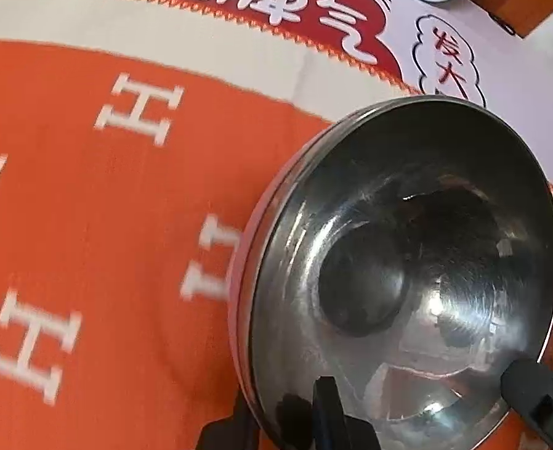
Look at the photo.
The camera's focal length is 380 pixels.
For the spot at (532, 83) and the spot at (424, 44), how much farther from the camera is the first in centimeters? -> 6.2
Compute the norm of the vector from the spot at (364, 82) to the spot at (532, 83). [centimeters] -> 30.0
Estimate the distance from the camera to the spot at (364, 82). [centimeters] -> 26.9
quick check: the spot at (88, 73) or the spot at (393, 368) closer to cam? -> spot at (393, 368)
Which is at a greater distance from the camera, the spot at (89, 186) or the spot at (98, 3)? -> spot at (98, 3)
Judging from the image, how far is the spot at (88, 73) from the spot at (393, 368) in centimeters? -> 23.9
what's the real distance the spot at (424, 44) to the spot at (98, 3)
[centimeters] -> 29.2
